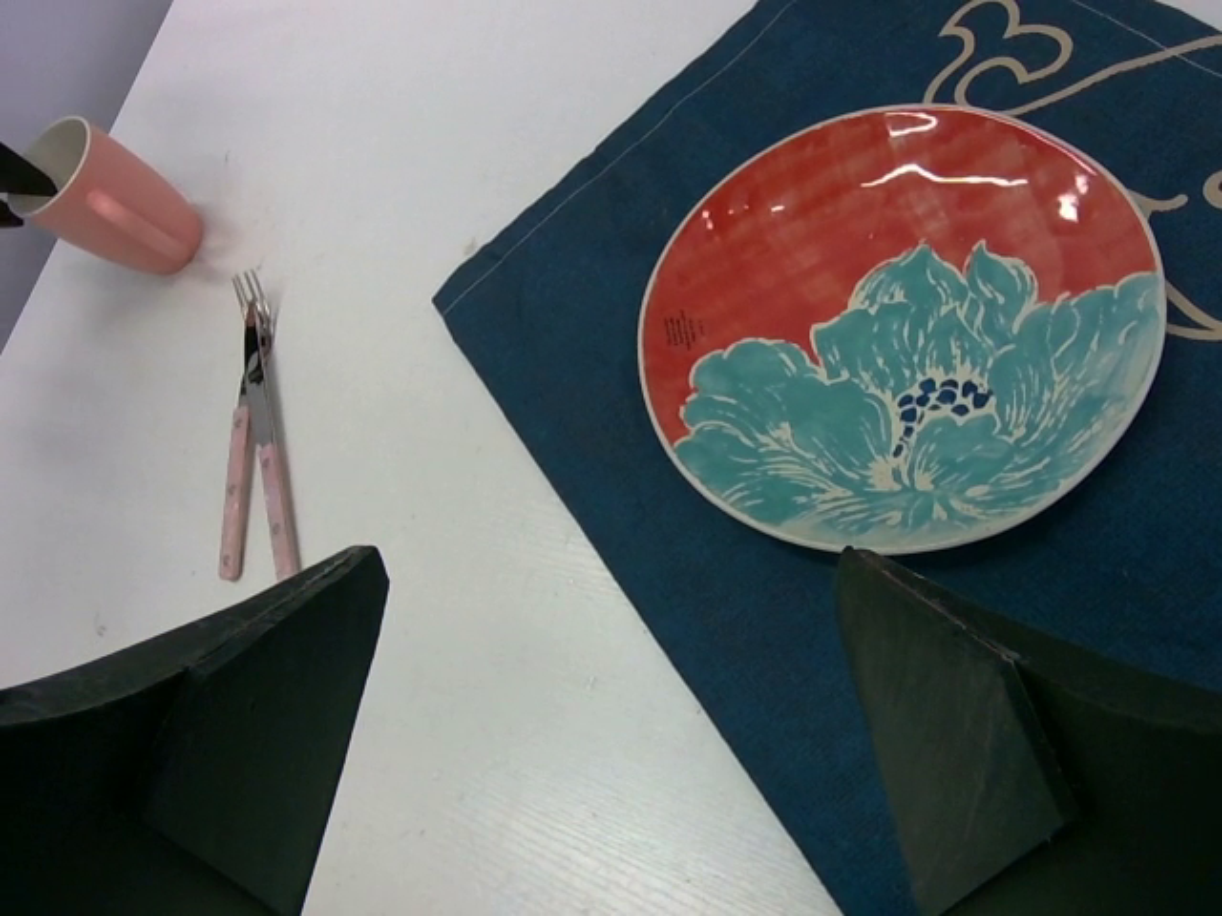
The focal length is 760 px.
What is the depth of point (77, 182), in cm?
49.6
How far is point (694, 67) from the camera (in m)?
0.444
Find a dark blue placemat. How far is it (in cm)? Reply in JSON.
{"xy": [1114, 571], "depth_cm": 28.1}
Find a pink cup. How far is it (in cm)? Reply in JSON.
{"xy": [117, 208], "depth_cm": 52.3}
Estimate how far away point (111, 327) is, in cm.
60.4
